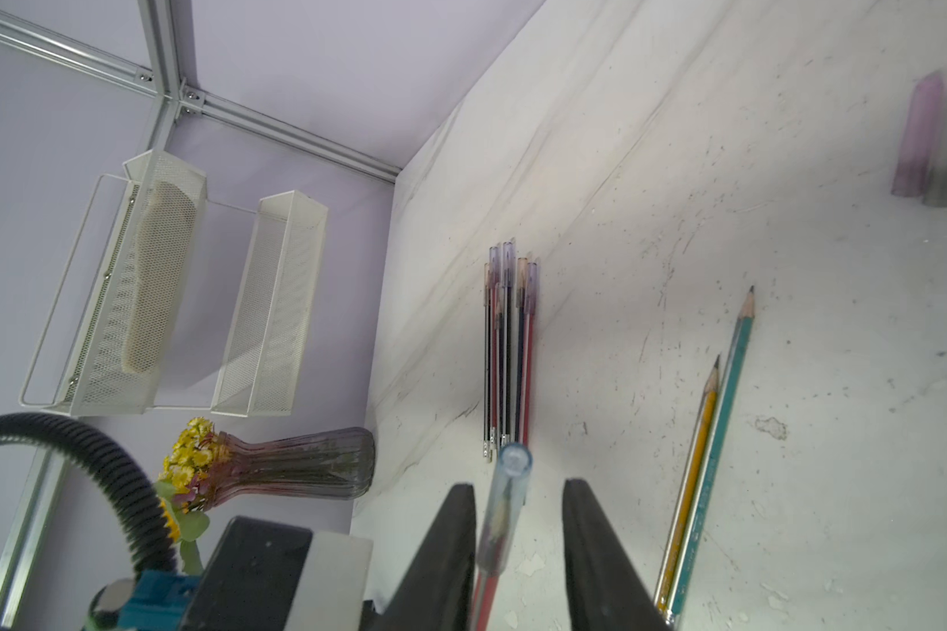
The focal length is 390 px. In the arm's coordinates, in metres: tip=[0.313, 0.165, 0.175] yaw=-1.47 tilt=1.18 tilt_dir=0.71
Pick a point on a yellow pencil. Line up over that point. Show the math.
Yellow pencil: at (676, 537)
Spot straight below the gripper: (794, 481)
Offset right in the image ≈ -0.064 m
Offset up in the image ≈ -0.029 m
Image right, in the arm's axes = (cos(yaw), sin(yaw)) = (cos(-1.47), sin(-1.47)) = (0.101, -0.995)
Image up, in the arm's axes = (-sin(yaw), cos(yaw)) = (0.995, 0.101)
Move = offset right * image right + offset up * image up = -0.064 * (0.101, -0.995) + (-0.029) * (0.995, 0.101) = (-0.035, 0.061) m
Target = tip + move = (0.313, 0.165) + (-0.035, 0.061) = (0.278, 0.226) m
Length of the move = sqrt((-0.035)^2 + 0.061^2) = 0.070 m
Lined up already (within 0.02 m)? 0.070 >= 0.02, so no
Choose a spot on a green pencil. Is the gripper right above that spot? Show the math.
Green pencil: at (741, 339)
Spot straight below the gripper: (794, 481)
Offset right in the image ≈ -0.007 m
Offset up in the image ≈ 0.065 m
Image right, in the arm's axes = (cos(yaw), sin(yaw)) = (cos(-1.47), sin(-1.47)) = (0.101, -0.995)
Image up, in the arm's axes = (-sin(yaw), cos(yaw)) = (0.995, 0.101)
Move = offset right * image right + offset up * image up = -0.007 * (0.101, -0.995) + 0.065 * (0.995, 0.101) = (0.064, 0.014) m
Target = tip + move = (0.313, 0.165) + (0.064, 0.014) = (0.377, 0.179) m
Length of the move = sqrt(0.064^2 + 0.014^2) = 0.066 m
Lined up (within 0.02 m)? 0.066 >= 0.02, so no
